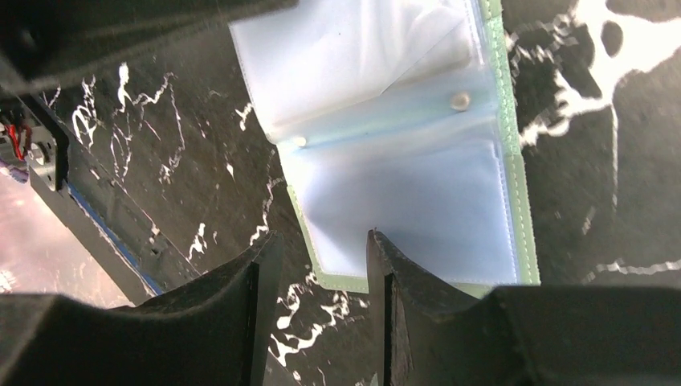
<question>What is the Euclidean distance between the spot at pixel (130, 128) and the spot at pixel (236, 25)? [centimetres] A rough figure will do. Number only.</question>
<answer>12</answer>
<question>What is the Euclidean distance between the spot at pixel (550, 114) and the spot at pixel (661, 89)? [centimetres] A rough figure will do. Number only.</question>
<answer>3</answer>
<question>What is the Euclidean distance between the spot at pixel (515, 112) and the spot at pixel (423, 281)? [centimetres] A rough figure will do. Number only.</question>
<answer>7</answer>
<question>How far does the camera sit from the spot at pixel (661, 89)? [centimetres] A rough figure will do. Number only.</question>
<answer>9</answer>
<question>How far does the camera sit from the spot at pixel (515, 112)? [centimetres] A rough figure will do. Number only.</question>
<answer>11</answer>
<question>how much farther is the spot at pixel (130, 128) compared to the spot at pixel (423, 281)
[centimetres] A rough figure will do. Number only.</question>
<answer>14</answer>
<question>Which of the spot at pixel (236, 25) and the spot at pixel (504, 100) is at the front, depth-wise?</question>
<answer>spot at pixel (504, 100)</answer>
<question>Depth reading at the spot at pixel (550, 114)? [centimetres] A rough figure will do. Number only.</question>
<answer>11</answer>
